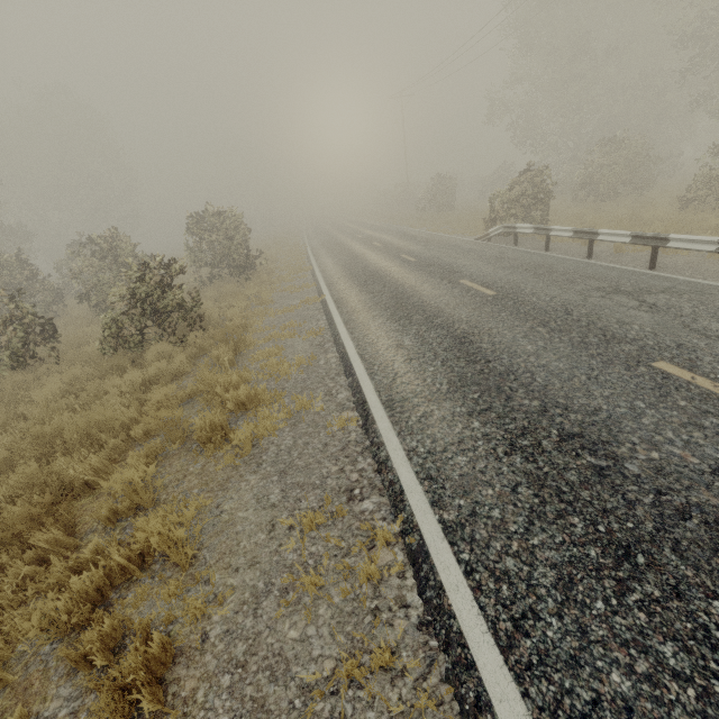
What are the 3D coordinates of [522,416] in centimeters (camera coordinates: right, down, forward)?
(193, 67, 424)

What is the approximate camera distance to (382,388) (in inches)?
218

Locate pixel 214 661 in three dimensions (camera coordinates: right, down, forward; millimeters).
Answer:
(-1076, 2230, 2658)

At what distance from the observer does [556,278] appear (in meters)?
8.84

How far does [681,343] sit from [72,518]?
8.47 meters

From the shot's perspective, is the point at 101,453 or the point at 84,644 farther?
the point at 101,453

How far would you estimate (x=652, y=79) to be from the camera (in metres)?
25.2

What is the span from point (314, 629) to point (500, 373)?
153 inches

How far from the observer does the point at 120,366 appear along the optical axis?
840 centimetres

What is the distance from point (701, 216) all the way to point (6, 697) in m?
18.1

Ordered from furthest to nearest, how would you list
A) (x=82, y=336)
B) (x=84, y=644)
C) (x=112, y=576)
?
(x=82, y=336)
(x=112, y=576)
(x=84, y=644)

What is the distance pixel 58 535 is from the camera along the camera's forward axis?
12.9 ft

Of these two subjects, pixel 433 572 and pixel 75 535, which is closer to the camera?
pixel 433 572

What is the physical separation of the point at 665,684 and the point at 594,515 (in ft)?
3.69

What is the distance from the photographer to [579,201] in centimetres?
2125

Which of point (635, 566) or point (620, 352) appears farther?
point (620, 352)

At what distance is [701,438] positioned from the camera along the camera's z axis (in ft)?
11.2

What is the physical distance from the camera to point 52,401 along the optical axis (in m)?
7.25

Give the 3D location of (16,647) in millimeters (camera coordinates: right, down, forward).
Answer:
(-2941, 2469, 3080)

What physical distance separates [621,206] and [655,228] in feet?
25.3

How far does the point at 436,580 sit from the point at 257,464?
8.83 feet

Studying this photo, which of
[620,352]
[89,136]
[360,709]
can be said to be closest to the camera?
[360,709]

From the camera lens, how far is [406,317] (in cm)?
812
